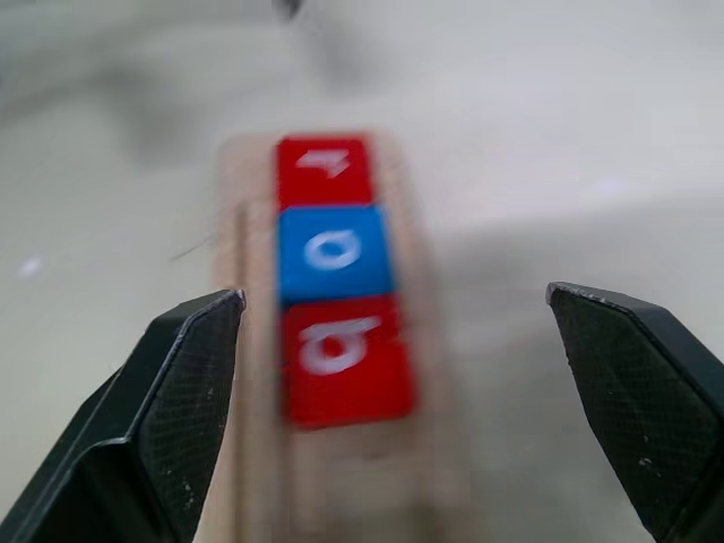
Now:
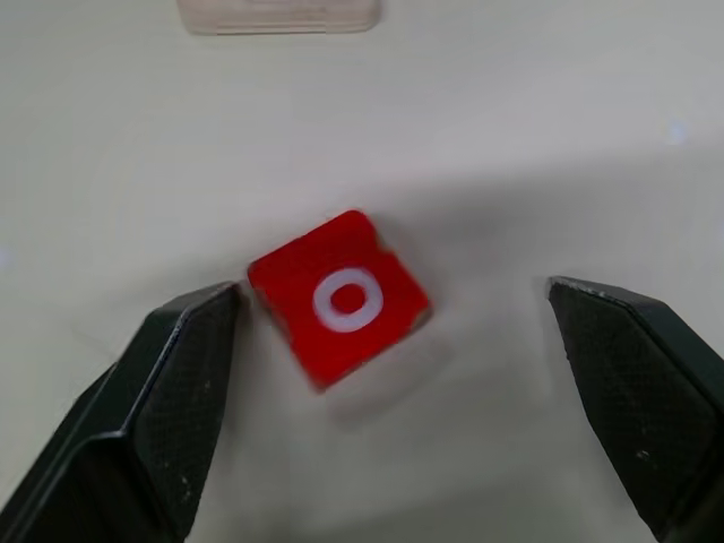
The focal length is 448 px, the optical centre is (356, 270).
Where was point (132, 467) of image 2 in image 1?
on the gripper
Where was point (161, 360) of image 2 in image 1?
on the gripper
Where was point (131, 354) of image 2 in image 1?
on the gripper
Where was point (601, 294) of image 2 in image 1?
on the gripper
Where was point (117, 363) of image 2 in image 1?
on the gripper
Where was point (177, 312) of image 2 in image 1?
on the gripper
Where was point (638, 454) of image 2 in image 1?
on the gripper
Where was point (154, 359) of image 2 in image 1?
on the gripper
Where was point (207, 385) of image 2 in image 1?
on the gripper
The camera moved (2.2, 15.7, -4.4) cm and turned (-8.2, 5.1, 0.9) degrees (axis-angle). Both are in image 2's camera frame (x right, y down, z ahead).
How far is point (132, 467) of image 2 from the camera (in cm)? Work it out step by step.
Same point in image 1: it moves with the camera, so can't triangulate
Estimated depth ≈ 5.7 cm
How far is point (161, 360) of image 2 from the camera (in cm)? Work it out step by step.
Same point in image 1: it moves with the camera, so can't triangulate
Estimated depth ≈ 6.5 cm
